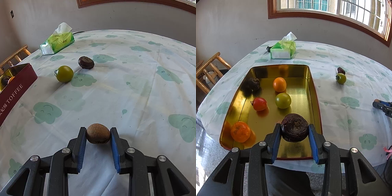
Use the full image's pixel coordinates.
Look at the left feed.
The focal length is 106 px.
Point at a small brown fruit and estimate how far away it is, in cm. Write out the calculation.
Position in the image: (98, 133)
Opposite edges: (86, 133), (110, 133)
Span in pixels = 110 - 86 = 24 px
Real span ~ 2.6 cm
Depth = focal length * real span / span in pixels = 106 * 2.6 / 24 = 11.5 cm
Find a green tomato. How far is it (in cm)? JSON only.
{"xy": [64, 73], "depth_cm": 19.7}
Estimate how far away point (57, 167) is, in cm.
5.9
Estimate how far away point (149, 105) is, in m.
0.145
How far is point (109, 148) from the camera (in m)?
0.116
